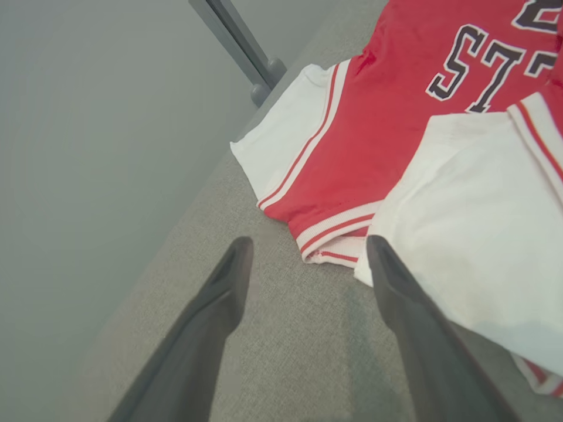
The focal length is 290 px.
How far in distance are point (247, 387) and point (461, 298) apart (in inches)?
5.45

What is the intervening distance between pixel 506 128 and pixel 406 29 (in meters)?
0.136

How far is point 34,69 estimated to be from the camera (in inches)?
15.81

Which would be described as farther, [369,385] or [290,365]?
[290,365]

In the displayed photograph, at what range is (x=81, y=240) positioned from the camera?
0.501m

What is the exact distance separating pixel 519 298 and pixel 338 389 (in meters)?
0.100

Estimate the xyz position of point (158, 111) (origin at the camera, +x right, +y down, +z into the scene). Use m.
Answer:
(-0.205, -0.167, 0.516)

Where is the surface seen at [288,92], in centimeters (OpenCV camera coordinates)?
(0.7, -11.8, 29.3)

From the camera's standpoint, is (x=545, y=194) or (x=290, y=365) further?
(x=290, y=365)

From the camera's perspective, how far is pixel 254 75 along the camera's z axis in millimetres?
617

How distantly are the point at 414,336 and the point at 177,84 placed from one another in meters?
0.561

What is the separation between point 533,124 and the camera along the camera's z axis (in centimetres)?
13.4

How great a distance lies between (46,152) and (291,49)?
19.63 inches

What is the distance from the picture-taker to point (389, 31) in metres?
0.237

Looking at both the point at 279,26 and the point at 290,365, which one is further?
the point at 279,26

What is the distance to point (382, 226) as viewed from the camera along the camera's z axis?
16.0 centimetres

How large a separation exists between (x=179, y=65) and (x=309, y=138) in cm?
38.3

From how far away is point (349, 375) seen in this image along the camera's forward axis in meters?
0.148

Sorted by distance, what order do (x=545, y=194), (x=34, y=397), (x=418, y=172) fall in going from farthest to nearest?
1. (x=34, y=397)
2. (x=418, y=172)
3. (x=545, y=194)

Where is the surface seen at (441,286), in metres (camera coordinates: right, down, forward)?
(0.074, 0.035, 0.125)

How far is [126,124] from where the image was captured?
1.613 ft

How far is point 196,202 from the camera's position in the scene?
329mm

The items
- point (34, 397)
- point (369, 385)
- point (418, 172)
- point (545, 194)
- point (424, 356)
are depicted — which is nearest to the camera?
point (424, 356)
